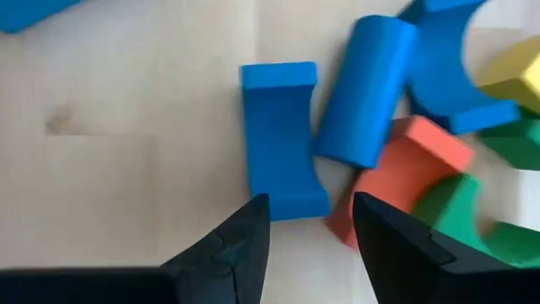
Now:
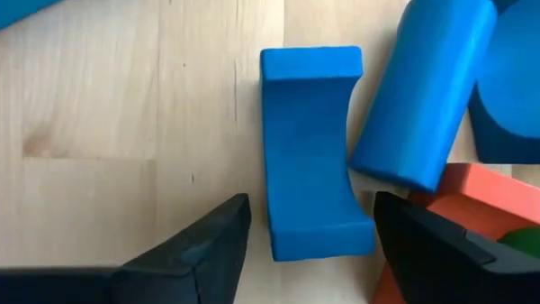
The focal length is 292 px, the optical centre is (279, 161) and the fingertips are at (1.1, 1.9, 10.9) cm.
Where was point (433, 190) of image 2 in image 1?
[373, 166]
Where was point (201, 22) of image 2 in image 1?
[189, 27]
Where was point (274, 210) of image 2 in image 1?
[256, 185]
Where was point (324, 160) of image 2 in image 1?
[292, 147]
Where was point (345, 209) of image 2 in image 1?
[309, 184]
